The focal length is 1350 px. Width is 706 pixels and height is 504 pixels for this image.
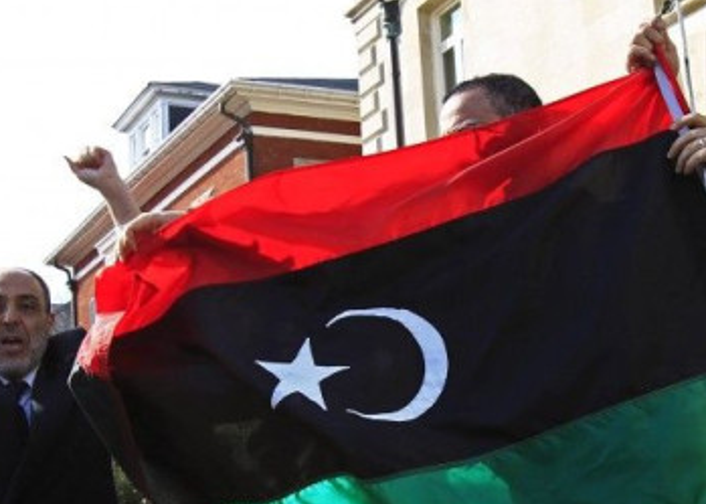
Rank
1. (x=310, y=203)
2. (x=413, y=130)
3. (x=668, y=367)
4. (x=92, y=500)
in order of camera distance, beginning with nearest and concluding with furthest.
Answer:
(x=668, y=367), (x=310, y=203), (x=92, y=500), (x=413, y=130)

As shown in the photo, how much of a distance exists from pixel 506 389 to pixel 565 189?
1.61 feet

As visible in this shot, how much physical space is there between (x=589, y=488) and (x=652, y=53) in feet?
3.36

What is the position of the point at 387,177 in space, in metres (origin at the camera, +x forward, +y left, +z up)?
(3.37, -0.09, 0.18)

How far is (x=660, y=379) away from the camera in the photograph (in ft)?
9.45

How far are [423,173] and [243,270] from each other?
1.63 feet

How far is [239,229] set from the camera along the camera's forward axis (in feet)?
11.2

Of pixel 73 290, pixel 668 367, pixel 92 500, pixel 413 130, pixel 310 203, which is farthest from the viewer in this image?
pixel 73 290

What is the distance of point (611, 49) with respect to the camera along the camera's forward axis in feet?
44.2

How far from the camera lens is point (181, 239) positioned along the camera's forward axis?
3.40 meters

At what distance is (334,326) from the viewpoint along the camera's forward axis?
10.4 ft

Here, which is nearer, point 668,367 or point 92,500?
point 668,367

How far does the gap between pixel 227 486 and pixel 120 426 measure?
30 centimetres

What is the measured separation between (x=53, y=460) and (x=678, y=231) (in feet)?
7.09

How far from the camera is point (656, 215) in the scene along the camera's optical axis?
2.98m

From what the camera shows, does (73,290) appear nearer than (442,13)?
No

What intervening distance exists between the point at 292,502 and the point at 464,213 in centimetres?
79

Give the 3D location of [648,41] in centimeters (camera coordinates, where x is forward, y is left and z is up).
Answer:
(312, -68, 49)

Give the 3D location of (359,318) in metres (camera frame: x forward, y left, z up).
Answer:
(3.14, -0.01, -0.15)

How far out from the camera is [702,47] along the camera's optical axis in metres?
12.3

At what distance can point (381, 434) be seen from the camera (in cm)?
299

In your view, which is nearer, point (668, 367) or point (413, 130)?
point (668, 367)

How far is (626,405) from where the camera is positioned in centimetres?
290
